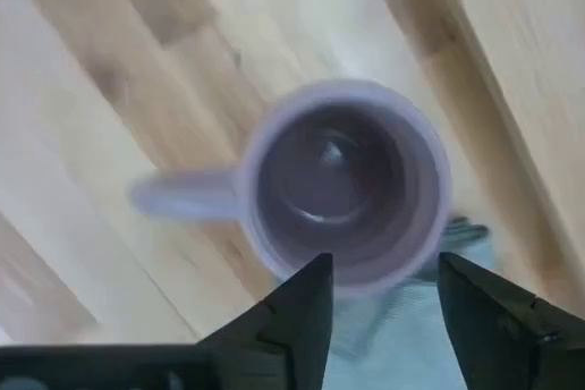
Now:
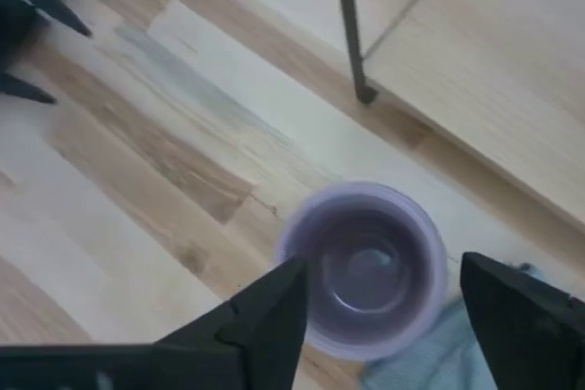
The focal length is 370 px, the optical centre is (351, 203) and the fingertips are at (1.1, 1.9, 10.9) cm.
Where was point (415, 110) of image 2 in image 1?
[459, 7]
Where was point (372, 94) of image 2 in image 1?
out of view
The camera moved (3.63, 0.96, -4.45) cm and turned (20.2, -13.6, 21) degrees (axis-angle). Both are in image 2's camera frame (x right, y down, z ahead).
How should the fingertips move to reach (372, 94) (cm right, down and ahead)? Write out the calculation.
Match in image 1: out of view, so can't triangulate
Depth by eye: about 29.7 cm
Right of the camera = (x - centre x) * depth / focal length = (372 - 351) * 29.7 / 370 = 1.7 cm
Down from the camera = (y - centre y) * depth / focal length = (94 - 203) * 29.7 / 370 = -8.7 cm
Offset = (right, down, depth) - fingertips = (1.7, -8.7, 29.7) - (1.1, 1.9, 10.9) = (0.6, -10.6, 18.8) cm
Between the fingers? no
